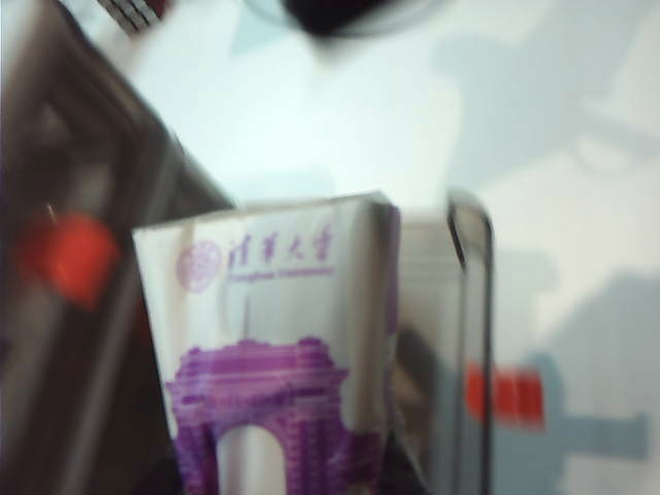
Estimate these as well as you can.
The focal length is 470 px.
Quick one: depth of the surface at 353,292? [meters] Looks like 0.087 meters.
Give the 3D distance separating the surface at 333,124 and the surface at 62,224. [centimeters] roughly 31.4 centimeters
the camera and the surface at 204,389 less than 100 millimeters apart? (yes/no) yes
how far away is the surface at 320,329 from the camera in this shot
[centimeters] About 8.5 centimeters.
